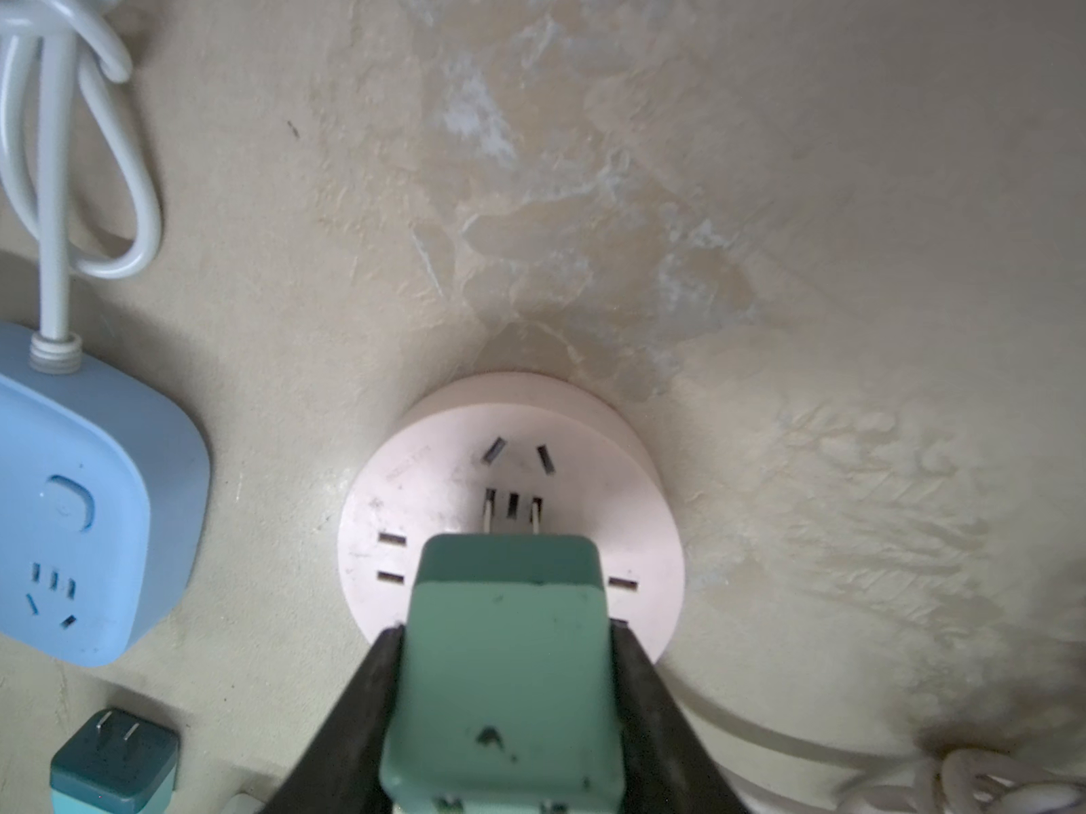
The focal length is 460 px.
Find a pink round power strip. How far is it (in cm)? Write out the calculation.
Pixel: (641, 521)
Edges: (345, 498), (675, 523)
Span in the image = sqrt((675 - 345)**2 + (523 - 498)**2) = 331 px
Real span ~ 9.2 cm
Depth = focal length * real span / span in the image = 460 * 9.2 / 331 = 12.8 cm
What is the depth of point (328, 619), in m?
0.182
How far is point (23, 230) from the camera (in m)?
0.150
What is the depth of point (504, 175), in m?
0.127
